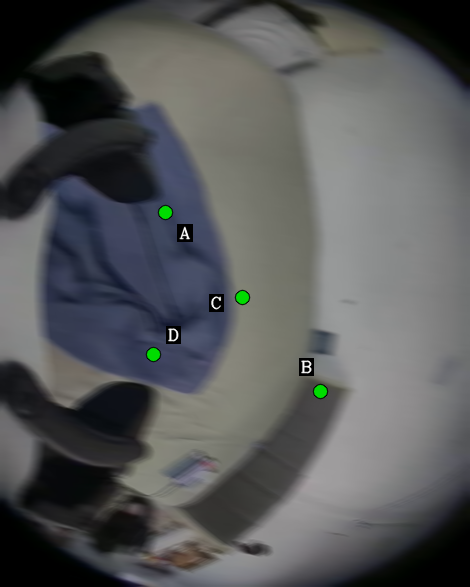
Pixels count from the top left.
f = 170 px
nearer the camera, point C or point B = Point C.
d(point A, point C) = 10.2 inches.
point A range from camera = 9.8 inches.
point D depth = 9.8 inches.
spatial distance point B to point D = 44.3 inches.
